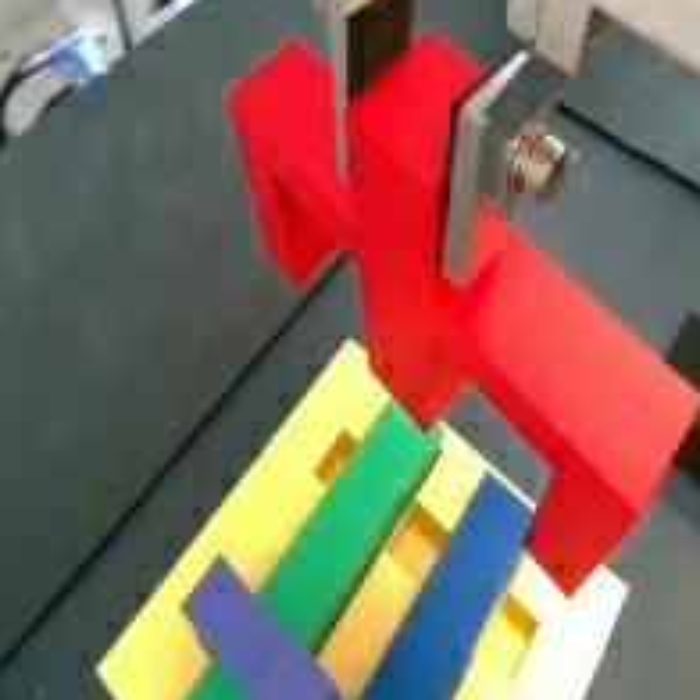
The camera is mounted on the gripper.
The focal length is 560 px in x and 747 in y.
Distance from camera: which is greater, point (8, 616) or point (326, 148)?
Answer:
Point (8, 616)
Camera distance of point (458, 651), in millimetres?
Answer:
309 millimeters
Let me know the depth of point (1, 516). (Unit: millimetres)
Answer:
395 millimeters
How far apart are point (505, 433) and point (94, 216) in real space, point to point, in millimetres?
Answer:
340 millimeters
